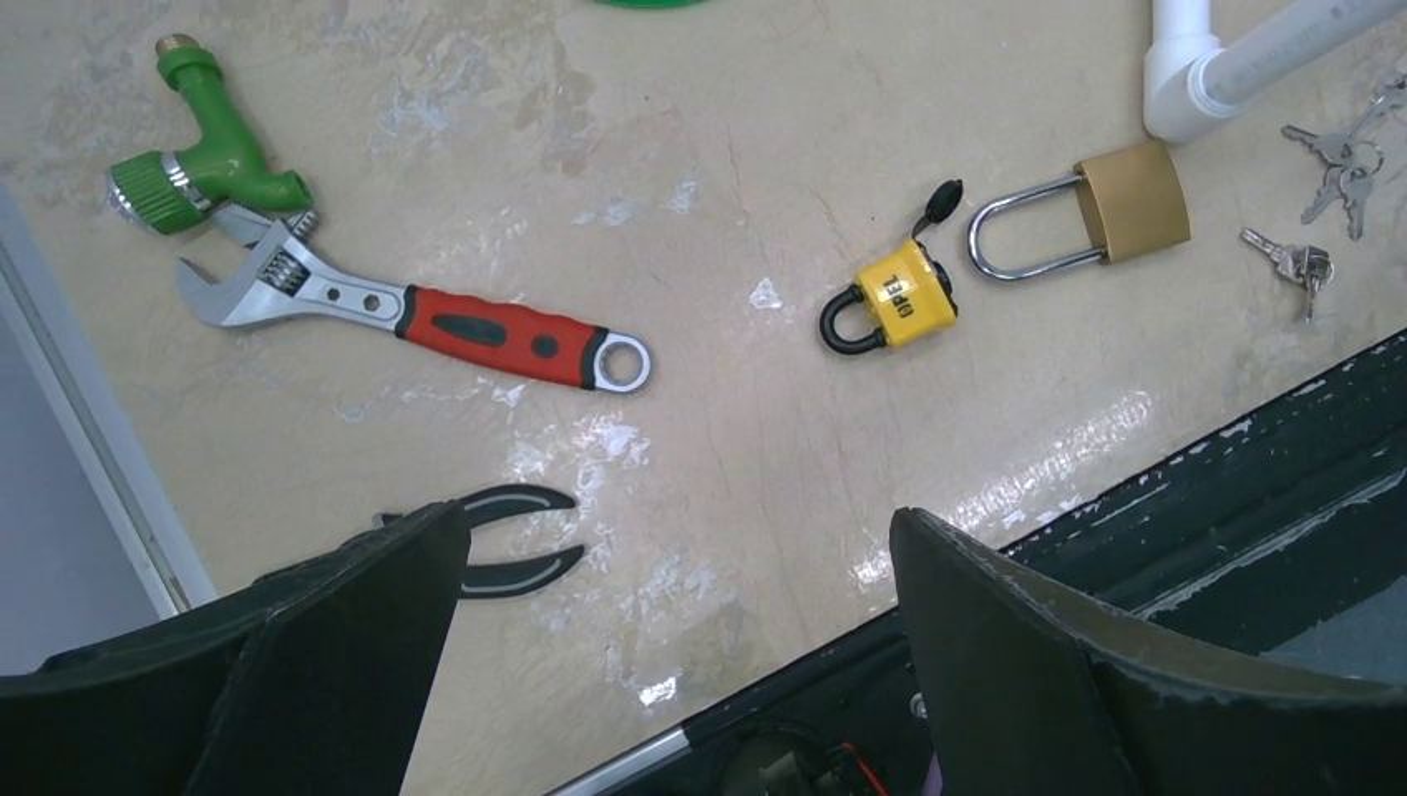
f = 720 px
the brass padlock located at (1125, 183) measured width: 48 mm
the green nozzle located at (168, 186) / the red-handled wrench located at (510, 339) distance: 184 mm
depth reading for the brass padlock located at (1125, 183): 368 mm
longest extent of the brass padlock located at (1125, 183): 112 mm
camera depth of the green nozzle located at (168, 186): 352 mm
